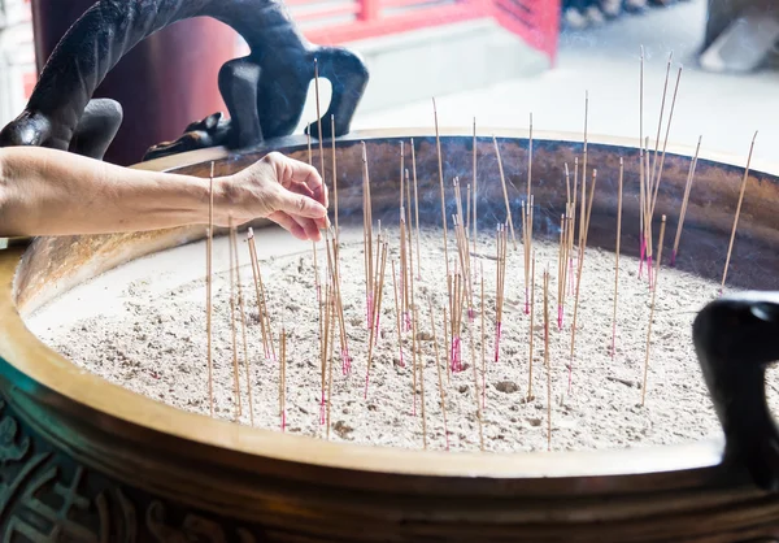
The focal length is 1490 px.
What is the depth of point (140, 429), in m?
1.343
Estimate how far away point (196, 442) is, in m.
1.327
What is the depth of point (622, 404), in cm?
172.8
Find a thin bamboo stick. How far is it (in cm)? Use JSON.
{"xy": [652, 309], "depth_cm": 181.5}
